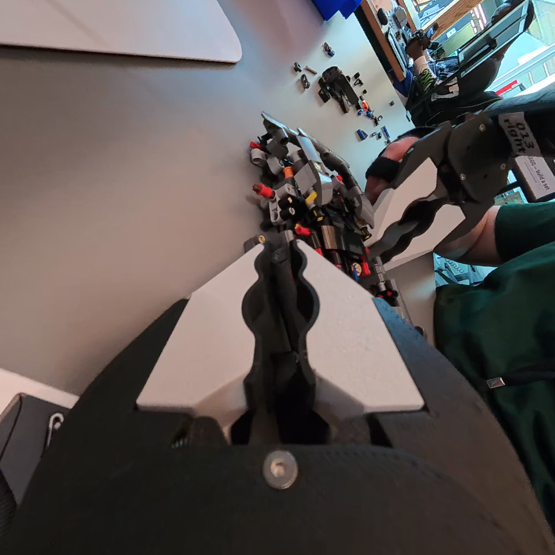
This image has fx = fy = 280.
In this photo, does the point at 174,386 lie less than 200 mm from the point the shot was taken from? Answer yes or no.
yes
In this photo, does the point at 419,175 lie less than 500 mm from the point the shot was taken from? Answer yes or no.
yes
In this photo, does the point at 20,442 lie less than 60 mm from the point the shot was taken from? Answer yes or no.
no
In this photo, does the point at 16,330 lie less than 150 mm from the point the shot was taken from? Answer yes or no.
yes
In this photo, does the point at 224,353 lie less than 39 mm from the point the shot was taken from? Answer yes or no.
no
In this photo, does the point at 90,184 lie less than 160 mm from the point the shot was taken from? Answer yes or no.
yes
